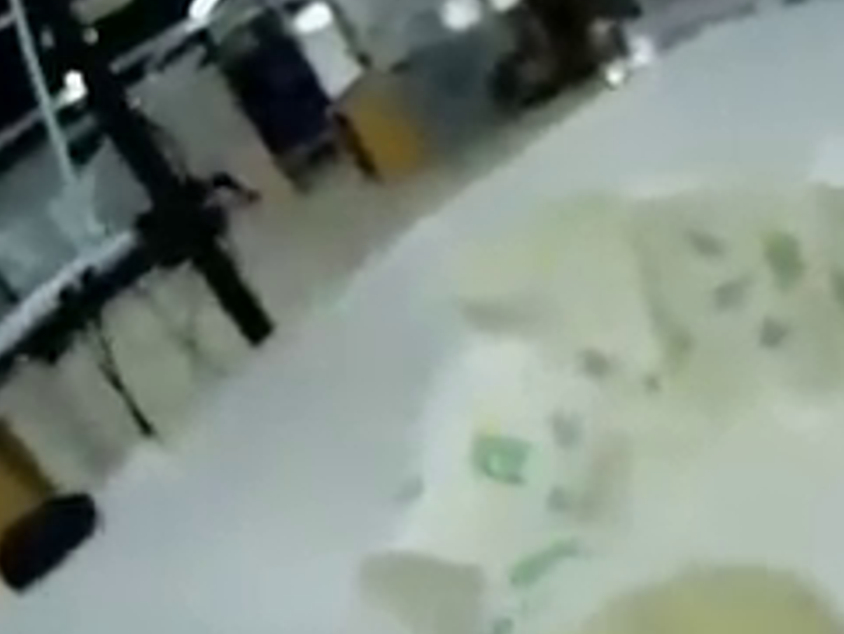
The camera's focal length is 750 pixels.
camera range to the white paper cup at (x=513, y=488): 0.21 metres
the white paper cup at (x=513, y=488)_width: 0.06 metres
the white paper cup at (x=513, y=488) measured length: 0.10 metres
